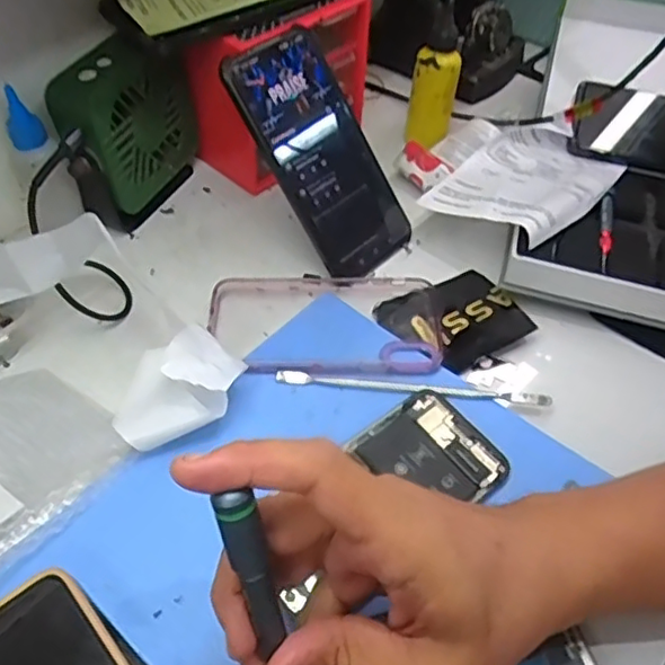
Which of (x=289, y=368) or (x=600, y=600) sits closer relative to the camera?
(x=600, y=600)

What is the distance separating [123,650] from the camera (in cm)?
30.1

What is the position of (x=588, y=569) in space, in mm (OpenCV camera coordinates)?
(102, 94, 270)

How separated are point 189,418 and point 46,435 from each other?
0.079 metres

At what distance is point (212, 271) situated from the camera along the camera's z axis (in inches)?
18.95

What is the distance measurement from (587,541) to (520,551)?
3.6 cm

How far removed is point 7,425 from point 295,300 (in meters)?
0.196

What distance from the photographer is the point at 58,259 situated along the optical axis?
0.395m

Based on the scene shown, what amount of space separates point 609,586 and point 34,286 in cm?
34.0

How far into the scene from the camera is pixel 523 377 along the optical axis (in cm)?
42.9

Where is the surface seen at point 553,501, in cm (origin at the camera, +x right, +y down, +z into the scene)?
(9.9, 7.5, 30.3)

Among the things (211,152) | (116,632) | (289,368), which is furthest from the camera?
(211,152)

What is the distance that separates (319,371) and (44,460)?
0.529ft

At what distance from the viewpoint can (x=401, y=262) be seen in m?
0.498

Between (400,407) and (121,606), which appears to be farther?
(400,407)

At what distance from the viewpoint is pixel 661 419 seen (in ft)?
1.367

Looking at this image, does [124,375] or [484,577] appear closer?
[484,577]

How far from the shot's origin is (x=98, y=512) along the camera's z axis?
1.168ft

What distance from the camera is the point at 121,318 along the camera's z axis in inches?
17.73

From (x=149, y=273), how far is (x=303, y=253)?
0.111 meters

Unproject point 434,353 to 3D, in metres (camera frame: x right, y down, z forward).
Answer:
(0.063, 0.013, 0.419)

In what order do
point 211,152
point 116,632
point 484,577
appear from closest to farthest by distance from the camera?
point 484,577, point 116,632, point 211,152

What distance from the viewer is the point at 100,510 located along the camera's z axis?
1.173 ft
